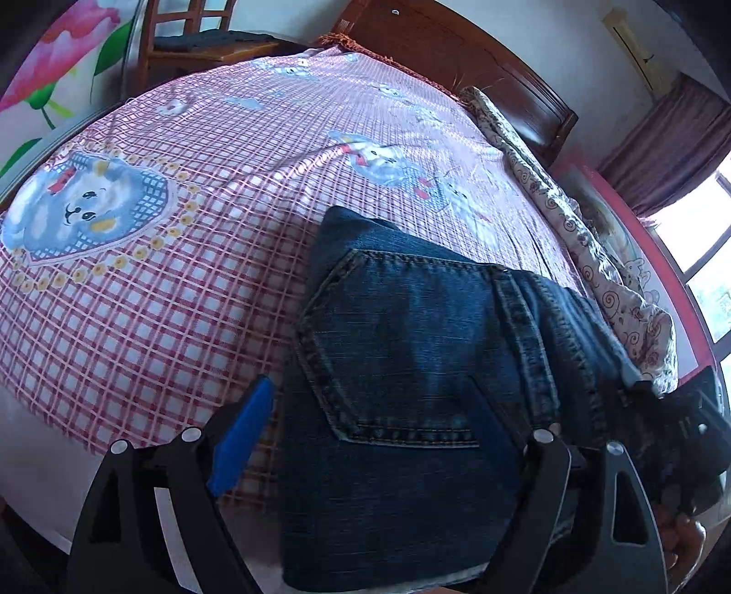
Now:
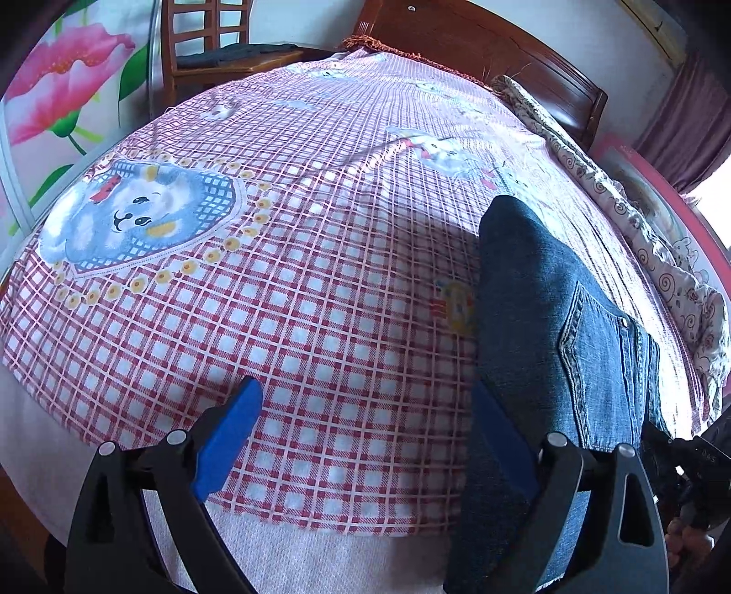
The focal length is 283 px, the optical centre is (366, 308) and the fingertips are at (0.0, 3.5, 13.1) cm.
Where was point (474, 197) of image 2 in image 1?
[399, 206]
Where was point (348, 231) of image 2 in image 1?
[260, 236]
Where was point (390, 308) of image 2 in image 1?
[285, 308]
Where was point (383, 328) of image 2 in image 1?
[276, 326]
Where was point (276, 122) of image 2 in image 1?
[222, 122]
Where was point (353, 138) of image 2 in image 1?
[291, 142]
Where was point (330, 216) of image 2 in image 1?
[246, 220]
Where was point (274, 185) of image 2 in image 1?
[203, 188]
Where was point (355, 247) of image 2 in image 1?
[263, 251]
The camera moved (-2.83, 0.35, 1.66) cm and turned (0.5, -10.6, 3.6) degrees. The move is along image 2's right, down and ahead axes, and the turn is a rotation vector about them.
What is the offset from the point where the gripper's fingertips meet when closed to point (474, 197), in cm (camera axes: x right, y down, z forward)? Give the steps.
Match in image 1: (399, 206)
Lens distortion: too large to triangulate
Depth ≈ 25.0 cm
Right of the camera ≈ 10.7 cm
Down from the camera ≈ -10.9 cm
From the fingertips = (right, down, depth) - fingertips = (10.7, -10.9, 25.0) - (0.0, 3.5, 13.1) = (10.7, -14.4, 11.9) cm
Between the fingers? no
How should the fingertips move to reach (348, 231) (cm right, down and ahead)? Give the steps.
Match in image 1: (260, 236)
Lens distortion: too large to triangulate
Depth ≈ 16.6 cm
Right of the camera = (x - centre x) * depth / focal length = (348 - 366) * 16.6 / 283 = -1.1 cm
Down from the camera = (y - centre y) * depth / focal length = (231 - 308) * 16.6 / 283 = -4.5 cm
From the fingertips = (right, down, depth) - fingertips = (-1.1, -4.5, 16.6) - (0.0, 3.5, 13.1) = (-1.1, -8.0, 3.5) cm
Between the fingers? no
